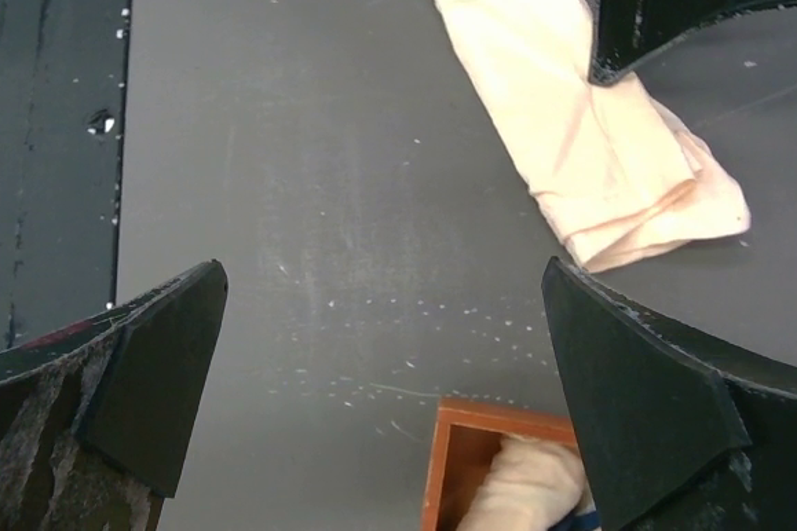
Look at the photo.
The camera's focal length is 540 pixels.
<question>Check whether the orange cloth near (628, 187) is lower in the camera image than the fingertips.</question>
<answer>No.</answer>
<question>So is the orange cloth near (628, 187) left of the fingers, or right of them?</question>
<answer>Easy: right.</answer>
